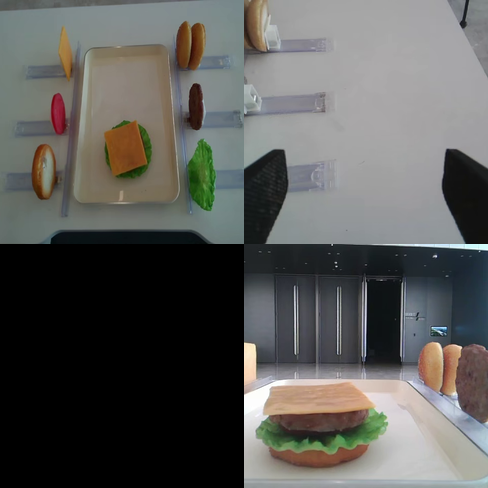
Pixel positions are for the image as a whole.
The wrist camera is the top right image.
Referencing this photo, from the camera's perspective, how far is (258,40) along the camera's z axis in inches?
16.66

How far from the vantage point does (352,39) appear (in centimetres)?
50.2

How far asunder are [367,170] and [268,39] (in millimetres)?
303

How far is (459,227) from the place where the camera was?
0.108 metres

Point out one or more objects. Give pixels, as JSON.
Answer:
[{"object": "clear racks", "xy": [311, 175]}]

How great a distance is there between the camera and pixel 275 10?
55.8cm

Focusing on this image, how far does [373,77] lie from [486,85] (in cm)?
19.7

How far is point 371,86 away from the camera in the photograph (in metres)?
0.429

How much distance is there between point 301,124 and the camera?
38.0cm

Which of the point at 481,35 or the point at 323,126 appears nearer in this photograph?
the point at 323,126

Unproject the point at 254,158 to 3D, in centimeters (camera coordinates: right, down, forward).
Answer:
(-15.5, 5.0, 34.8)

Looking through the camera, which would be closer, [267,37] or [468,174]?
[468,174]

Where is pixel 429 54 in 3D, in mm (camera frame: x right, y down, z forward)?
(124, -132, 481)

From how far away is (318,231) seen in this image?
29.6 cm

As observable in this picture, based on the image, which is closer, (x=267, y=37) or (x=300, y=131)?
(x=300, y=131)

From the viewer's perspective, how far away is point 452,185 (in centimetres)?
11.2

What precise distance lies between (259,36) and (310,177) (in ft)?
0.845

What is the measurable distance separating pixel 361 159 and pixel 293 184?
94 millimetres
